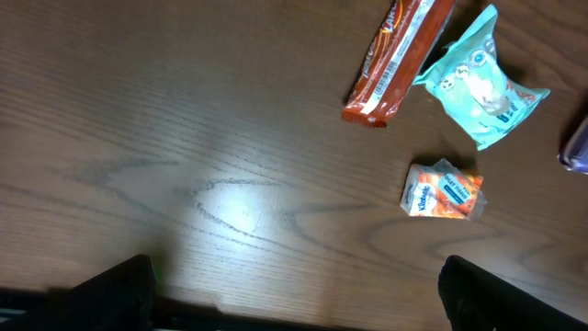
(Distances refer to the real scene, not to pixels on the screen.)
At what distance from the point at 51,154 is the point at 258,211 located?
20.7cm

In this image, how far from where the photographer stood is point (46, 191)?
11.62 inches

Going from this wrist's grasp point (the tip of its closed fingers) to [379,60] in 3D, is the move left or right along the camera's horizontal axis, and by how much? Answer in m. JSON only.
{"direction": "right", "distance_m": 0.076}

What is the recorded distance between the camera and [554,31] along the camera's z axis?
0.290 m

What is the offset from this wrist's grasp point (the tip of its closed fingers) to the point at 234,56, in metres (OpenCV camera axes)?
(-0.054, -0.132, 0.171)

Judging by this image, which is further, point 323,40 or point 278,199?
point 278,199

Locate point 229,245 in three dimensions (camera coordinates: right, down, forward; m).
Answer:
(-0.078, 0.092, 0.345)

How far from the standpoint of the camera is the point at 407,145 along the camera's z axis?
1.053 feet

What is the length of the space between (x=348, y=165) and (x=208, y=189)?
0.498ft

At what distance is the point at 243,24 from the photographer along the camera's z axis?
25.7 centimetres

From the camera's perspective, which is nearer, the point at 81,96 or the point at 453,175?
the point at 81,96

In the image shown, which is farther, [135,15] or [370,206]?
[370,206]

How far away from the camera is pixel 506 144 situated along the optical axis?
0.335 m

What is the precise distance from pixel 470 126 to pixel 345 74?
0.435 ft

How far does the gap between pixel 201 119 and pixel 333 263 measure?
0.763 ft

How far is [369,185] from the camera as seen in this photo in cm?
33.5

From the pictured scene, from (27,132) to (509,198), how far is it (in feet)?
1.722

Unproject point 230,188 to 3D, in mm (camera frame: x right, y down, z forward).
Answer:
(-70, 23, 317)

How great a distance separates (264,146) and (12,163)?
0.784ft

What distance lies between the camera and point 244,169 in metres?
0.311

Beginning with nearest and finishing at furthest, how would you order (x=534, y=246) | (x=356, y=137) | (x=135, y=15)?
(x=135, y=15)
(x=356, y=137)
(x=534, y=246)

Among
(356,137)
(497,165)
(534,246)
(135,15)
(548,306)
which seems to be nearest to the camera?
(548,306)

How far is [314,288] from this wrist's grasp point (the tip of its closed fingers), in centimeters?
31.8

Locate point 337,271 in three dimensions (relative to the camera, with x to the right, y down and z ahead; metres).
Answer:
(0.053, 0.134, 0.380)

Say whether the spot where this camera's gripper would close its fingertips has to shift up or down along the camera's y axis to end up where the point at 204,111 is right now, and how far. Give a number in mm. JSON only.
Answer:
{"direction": "up", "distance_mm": 85}

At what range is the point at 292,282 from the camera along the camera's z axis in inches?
14.90

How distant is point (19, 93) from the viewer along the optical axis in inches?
10.15
